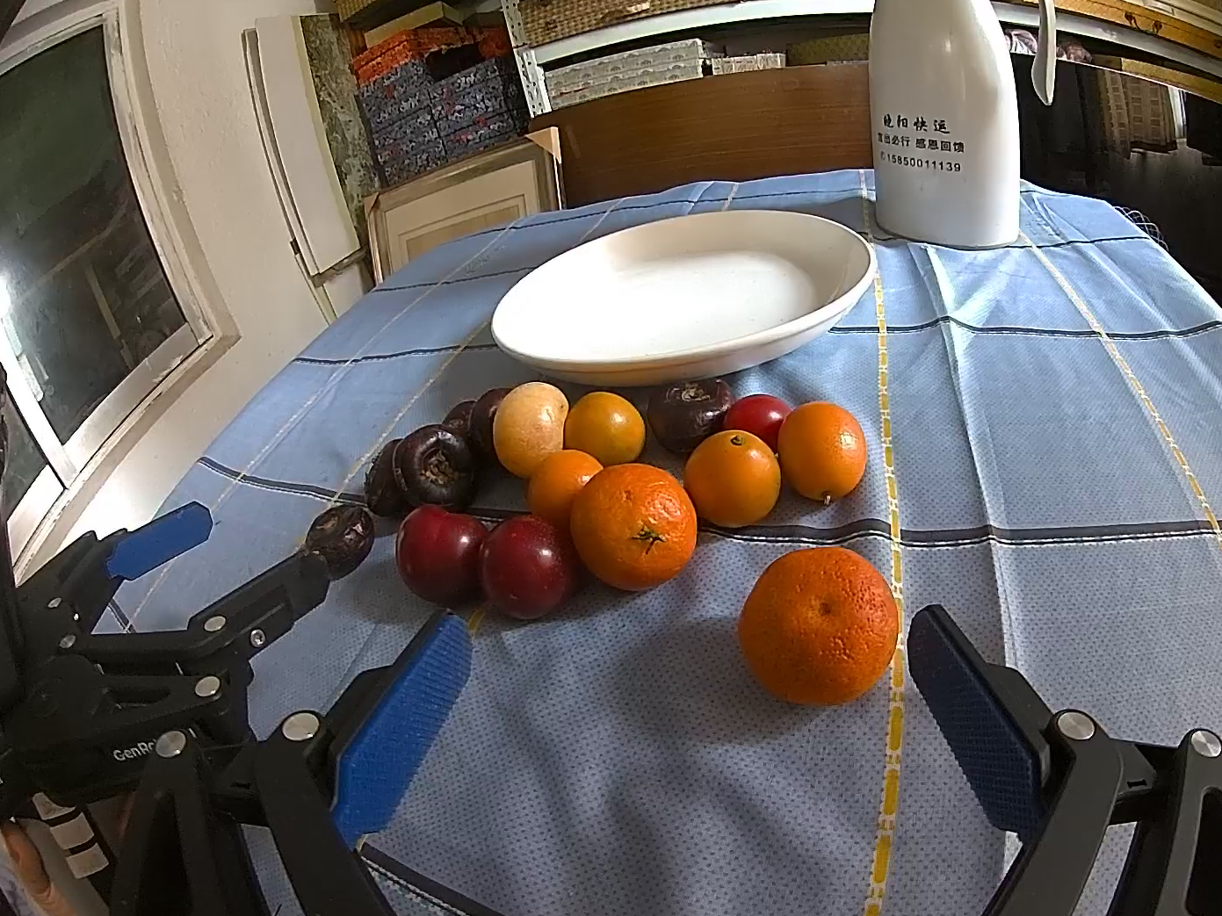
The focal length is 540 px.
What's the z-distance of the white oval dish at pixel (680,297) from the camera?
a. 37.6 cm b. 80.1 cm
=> a
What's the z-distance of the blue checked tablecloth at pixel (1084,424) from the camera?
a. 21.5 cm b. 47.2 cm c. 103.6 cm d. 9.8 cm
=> a
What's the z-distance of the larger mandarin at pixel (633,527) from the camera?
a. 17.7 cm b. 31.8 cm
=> a
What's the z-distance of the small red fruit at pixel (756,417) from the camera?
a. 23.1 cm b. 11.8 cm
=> a
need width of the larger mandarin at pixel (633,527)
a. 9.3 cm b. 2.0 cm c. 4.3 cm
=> c
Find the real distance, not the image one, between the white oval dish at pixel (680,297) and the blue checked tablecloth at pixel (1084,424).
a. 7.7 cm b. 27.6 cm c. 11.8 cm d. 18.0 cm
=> b
